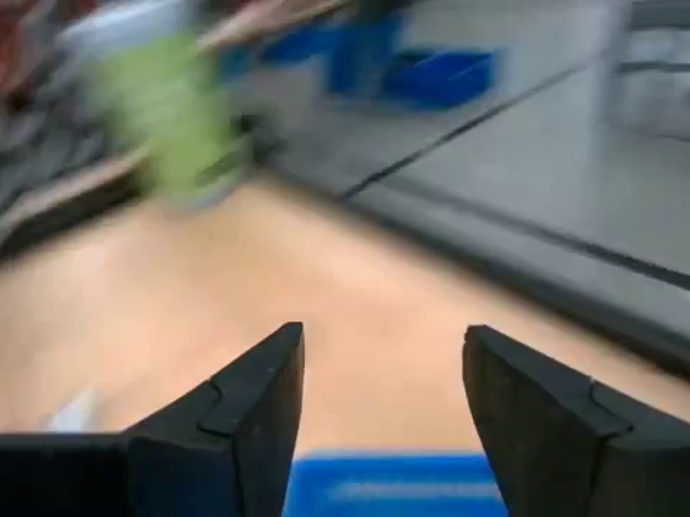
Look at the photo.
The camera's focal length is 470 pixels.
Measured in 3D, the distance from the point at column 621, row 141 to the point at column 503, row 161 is 21.2 inches.
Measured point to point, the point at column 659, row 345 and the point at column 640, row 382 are 1.0 inches apart.
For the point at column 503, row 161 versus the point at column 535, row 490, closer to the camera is the point at column 535, row 490.
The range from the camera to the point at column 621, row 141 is 84.8 inches.
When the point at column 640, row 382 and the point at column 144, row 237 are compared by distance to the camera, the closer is the point at column 640, row 382.
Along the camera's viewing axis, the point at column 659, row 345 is 10.5 inches out.
